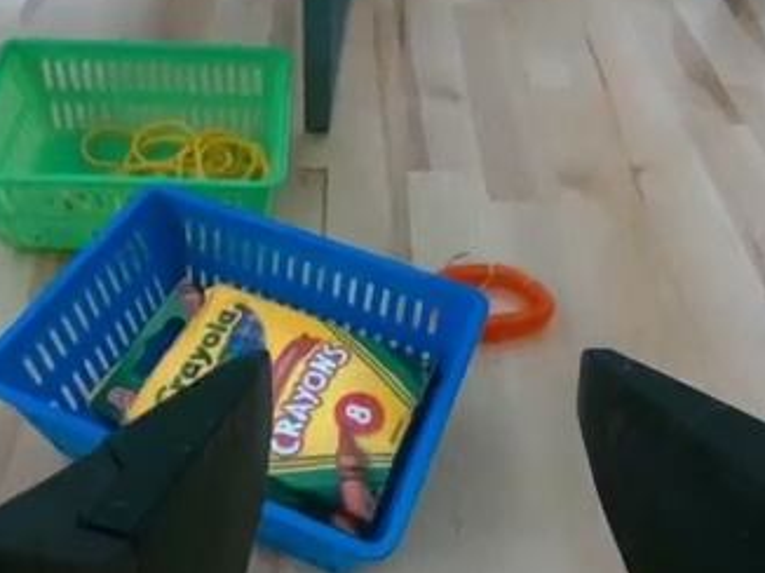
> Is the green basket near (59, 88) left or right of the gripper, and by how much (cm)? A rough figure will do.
Left: 17 centimetres.
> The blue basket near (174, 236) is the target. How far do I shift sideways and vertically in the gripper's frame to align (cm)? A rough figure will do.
Left: 9 centimetres, down: 5 centimetres.
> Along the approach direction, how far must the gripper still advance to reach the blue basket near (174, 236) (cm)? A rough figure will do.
Approximately 21 centimetres.
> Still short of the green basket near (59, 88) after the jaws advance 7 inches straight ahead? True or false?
True.
